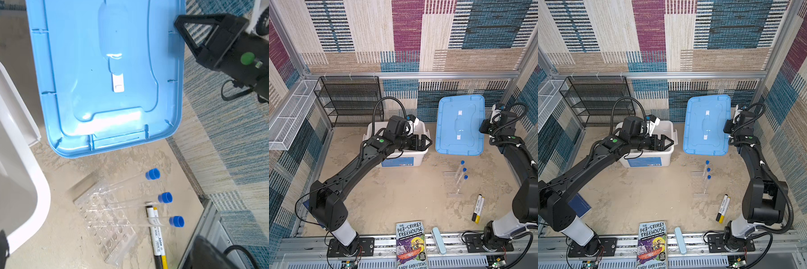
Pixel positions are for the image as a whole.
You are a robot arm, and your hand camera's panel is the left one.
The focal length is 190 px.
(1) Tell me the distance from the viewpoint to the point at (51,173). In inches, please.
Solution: 13.8 inches
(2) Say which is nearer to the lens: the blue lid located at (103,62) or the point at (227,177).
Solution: The blue lid located at (103,62)
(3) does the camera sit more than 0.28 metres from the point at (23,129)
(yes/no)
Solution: No
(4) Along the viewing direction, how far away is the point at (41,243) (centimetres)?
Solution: 29.8 centimetres
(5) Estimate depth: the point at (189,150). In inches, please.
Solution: 28.0 inches
